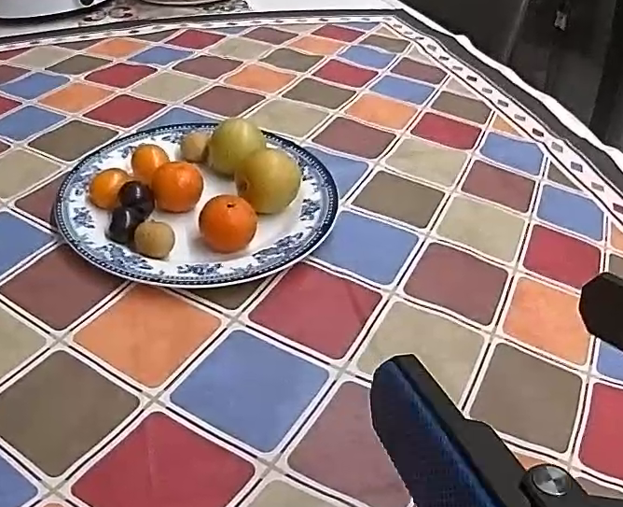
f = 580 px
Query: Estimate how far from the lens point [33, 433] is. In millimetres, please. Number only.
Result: 269
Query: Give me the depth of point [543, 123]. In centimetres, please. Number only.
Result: 63.3
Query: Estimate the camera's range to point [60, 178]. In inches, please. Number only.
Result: 17.9
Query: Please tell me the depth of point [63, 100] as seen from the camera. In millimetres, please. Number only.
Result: 579
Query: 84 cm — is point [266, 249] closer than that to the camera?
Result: Yes.
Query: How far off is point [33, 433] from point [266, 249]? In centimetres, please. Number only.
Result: 19.7
